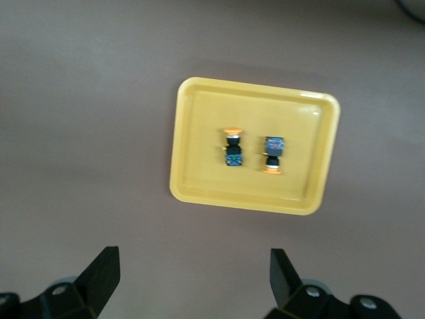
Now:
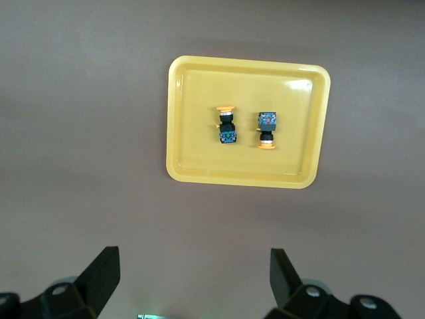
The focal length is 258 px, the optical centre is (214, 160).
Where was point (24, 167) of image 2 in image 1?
[25, 179]
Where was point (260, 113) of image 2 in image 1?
[267, 138]
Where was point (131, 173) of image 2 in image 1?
[134, 191]
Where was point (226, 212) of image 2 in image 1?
[227, 234]
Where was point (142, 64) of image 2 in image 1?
[151, 83]
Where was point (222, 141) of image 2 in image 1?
[228, 163]
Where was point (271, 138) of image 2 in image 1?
[277, 163]
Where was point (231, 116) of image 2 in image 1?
[238, 139]
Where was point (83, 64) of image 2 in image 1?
[92, 80]
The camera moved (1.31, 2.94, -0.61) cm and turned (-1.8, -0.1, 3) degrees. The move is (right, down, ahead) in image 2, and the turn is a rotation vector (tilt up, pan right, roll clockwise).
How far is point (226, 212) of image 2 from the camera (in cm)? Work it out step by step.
Same point in image 1: (227, 234)
Lens distortion: small
Corrected for the turn = (227, 234) rotated by (1.8, 0.1, -3) degrees = (231, 225)
Shift in y = 225 - 212 = 13 px
Pixels from centre = 225 - 160 = 65 px
Depth = (focal length * move down - pixels from centre * move ahead) / shift = (258 * 2.94 - 65 * (-0.61)) / 13 = (758.52 - (-39.65)) / 13 = 798.17 / 13 = 61.4 cm
